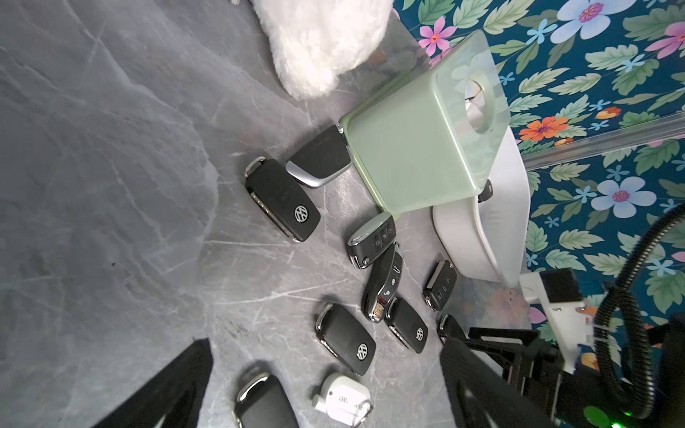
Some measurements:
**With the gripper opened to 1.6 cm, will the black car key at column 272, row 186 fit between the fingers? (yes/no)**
no

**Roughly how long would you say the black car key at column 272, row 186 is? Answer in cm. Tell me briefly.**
Best guess, 7 cm.

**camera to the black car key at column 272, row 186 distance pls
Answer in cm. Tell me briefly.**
Estimated at 18 cm.

